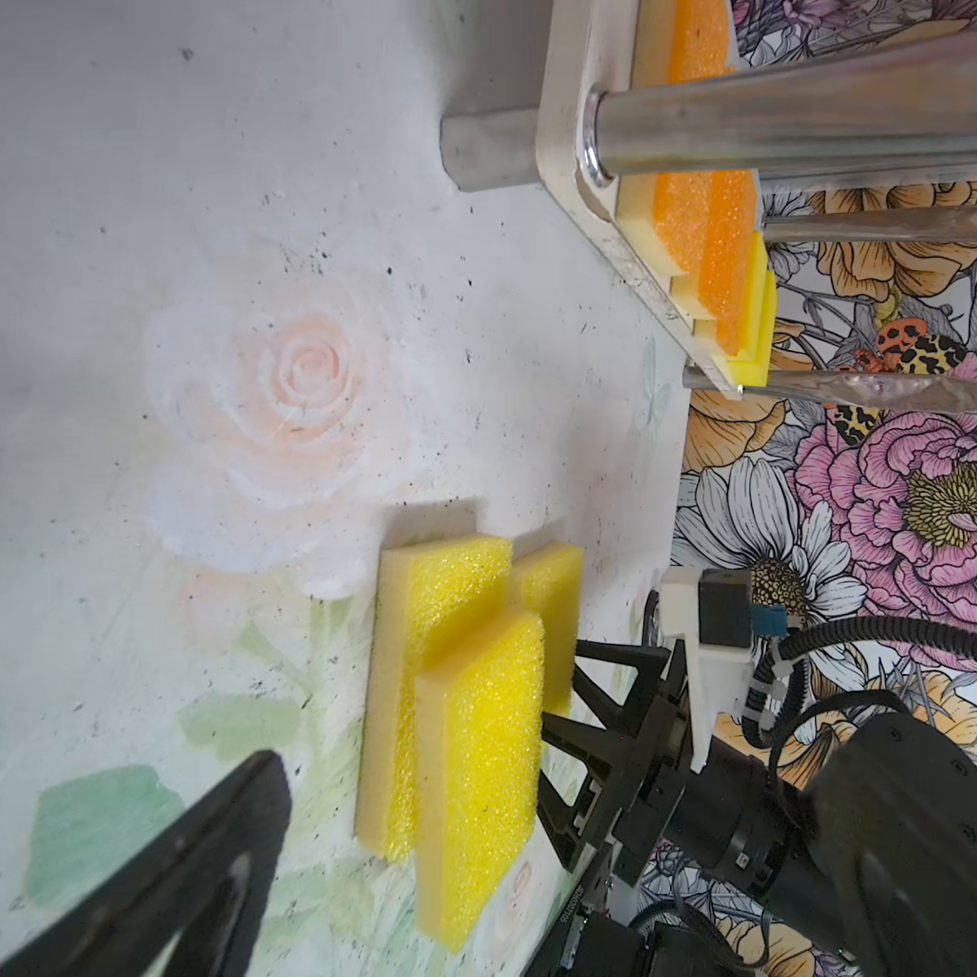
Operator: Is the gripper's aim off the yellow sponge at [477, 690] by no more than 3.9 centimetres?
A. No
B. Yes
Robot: A. No
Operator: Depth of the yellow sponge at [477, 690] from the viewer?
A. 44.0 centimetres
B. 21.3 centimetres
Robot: B. 21.3 centimetres
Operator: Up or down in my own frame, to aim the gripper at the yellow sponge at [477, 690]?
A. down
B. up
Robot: A. down
